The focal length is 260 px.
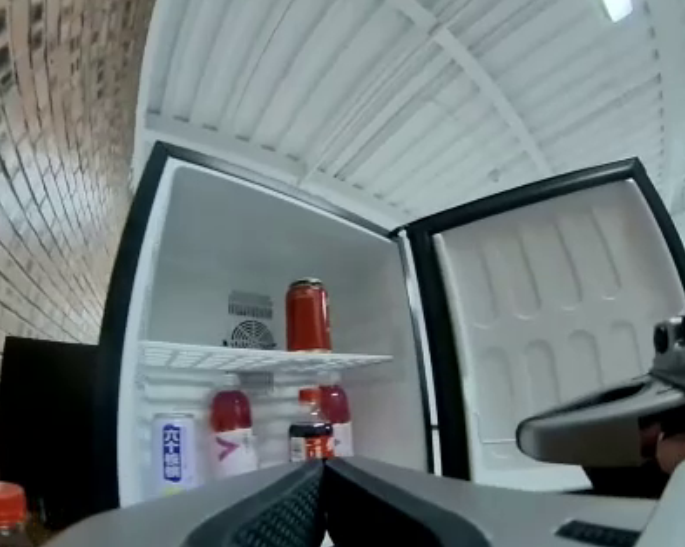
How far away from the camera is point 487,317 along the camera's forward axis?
356mm

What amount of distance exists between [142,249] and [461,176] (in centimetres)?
286.5

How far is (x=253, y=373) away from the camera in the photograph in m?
0.405

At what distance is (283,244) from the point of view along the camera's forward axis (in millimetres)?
423

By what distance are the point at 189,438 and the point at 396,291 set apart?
1.232ft

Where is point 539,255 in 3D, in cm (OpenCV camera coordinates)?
(28.6, -3.6, 34.8)

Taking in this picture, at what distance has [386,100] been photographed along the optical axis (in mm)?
1760

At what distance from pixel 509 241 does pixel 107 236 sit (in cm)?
179.9

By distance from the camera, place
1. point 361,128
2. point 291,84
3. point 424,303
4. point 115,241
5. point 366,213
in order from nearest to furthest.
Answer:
point 424,303, point 115,241, point 291,84, point 361,128, point 366,213

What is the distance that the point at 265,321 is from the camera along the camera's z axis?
1.545ft

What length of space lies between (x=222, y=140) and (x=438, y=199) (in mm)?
2162

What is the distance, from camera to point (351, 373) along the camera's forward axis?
0.466m

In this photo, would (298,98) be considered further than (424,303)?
Yes

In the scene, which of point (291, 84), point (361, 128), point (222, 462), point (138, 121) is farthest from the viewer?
point (361, 128)

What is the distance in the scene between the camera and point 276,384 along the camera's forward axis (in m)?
0.432

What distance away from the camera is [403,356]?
40.3 centimetres

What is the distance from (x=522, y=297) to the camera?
13.51 inches

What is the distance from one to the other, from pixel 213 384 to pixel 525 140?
112.42 inches

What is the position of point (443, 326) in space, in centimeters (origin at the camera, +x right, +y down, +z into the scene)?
(14.9, 7.4, 37.1)

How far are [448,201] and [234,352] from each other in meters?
3.022

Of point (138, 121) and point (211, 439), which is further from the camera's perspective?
point (138, 121)

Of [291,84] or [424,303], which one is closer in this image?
[424,303]

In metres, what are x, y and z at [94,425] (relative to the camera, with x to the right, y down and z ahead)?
(-0.176, 0.101, 0.118)
